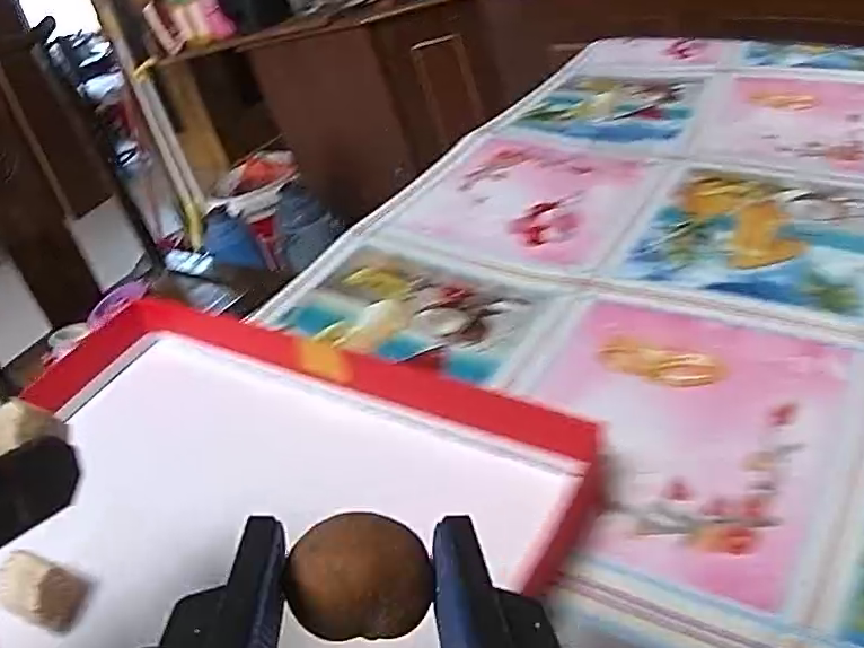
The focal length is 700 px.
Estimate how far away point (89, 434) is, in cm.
31.5
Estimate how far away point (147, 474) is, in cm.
28.1
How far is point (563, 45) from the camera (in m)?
1.22
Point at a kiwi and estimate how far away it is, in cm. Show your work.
Pixel: (358, 576)
Edges: (359, 513), (359, 637)
Apparent size = 637 - 513 = 124 px
Real size ≈ 2.0 cm
Distance = focal length * real size / apparent size = 700 * 2.0 / 124 = 11.3 cm
